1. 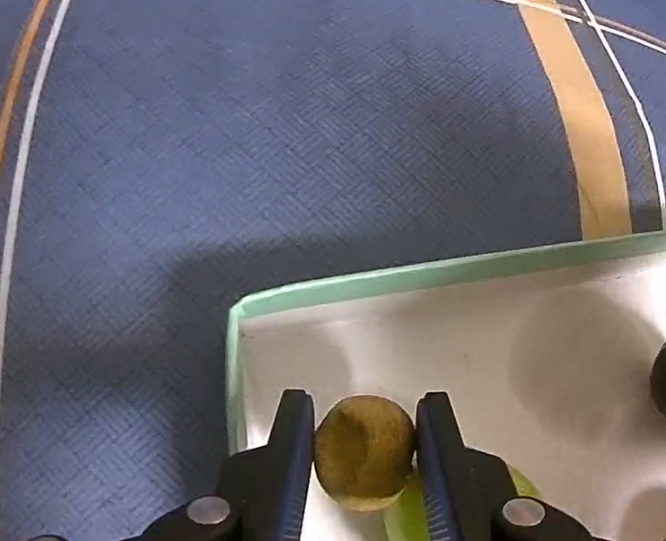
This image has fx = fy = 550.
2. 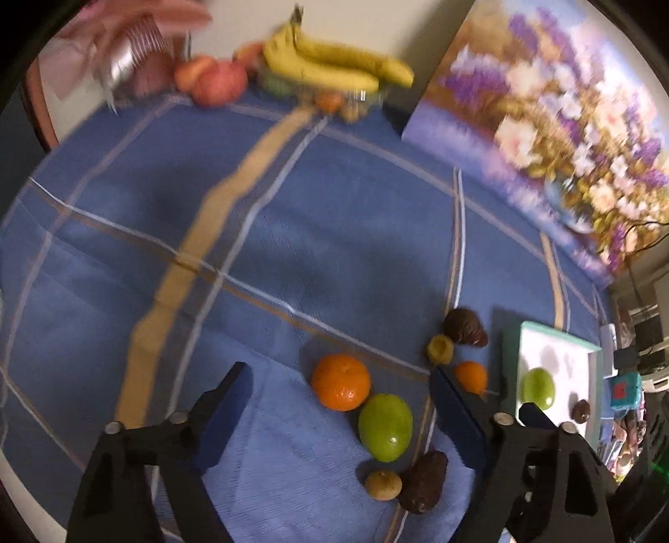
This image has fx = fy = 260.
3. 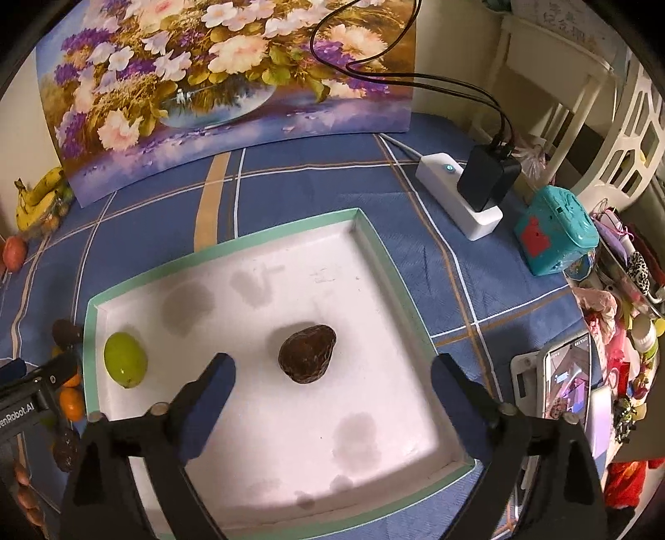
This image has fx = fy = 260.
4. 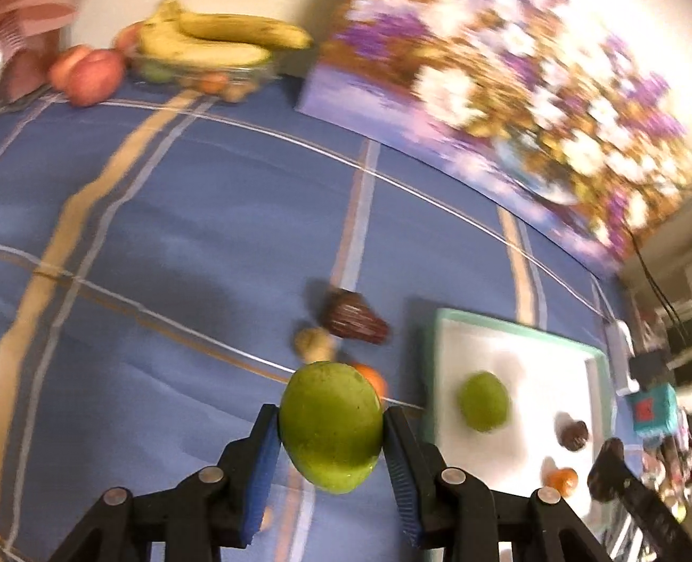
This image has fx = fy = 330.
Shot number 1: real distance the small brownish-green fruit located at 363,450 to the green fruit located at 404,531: 28 millimeters
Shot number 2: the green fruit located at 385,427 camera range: 143 millimeters
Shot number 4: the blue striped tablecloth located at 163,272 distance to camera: 203 millimeters
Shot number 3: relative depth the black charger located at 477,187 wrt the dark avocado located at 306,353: 48 millimeters
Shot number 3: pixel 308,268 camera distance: 214 millimeters
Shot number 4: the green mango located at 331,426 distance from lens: 93 millimeters
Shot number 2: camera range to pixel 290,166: 225 millimeters
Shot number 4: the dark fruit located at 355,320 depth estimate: 214 millimeters
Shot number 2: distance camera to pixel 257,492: 130 millimeters
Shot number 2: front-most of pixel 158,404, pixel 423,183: pixel 158,404
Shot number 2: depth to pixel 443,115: 254 millimeters
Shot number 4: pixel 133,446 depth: 146 millimeters
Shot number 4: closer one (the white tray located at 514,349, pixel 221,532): pixel 221,532
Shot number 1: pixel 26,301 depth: 138 millimeters
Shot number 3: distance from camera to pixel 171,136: 256 millimeters
